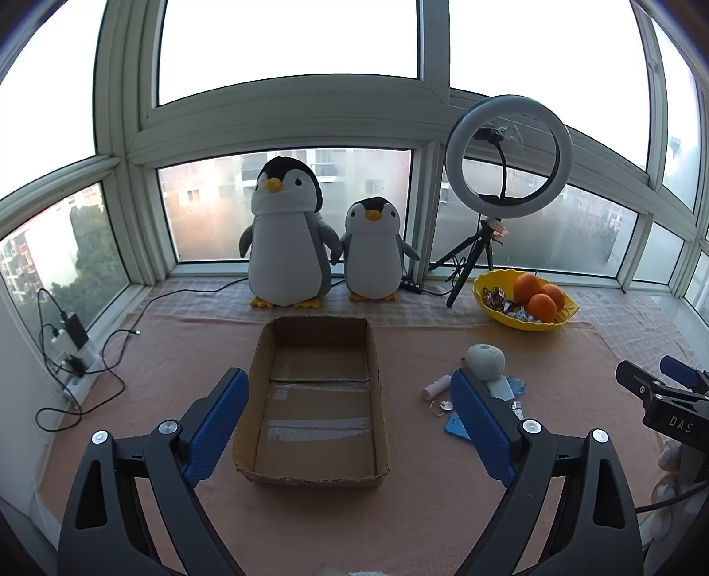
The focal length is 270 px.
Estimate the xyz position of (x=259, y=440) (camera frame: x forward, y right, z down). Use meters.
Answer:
(0.315, -0.119, 0.195)

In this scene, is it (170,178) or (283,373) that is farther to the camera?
(170,178)

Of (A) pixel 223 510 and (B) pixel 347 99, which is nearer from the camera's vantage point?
(A) pixel 223 510

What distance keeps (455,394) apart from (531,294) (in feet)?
1.896

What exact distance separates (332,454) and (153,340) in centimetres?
43.2

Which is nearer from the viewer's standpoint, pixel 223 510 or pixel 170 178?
pixel 223 510

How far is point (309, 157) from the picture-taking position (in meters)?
0.532

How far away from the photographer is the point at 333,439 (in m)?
0.323

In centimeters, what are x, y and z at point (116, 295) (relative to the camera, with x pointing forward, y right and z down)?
(52.8, -61.4, 0.2)

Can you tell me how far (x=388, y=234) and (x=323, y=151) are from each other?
0.231m

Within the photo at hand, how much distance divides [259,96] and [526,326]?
2.263ft

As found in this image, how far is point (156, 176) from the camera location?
1.719 ft

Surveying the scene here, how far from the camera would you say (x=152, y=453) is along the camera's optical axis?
5.3 cm

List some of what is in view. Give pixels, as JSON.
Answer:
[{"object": "empty cardboard box", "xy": [315, 476]}, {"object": "power strip", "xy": [91, 360]}]

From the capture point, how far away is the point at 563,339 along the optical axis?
469mm

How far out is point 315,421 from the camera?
0.346 m

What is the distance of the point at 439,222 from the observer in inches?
23.96

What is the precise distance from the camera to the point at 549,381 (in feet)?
1.253
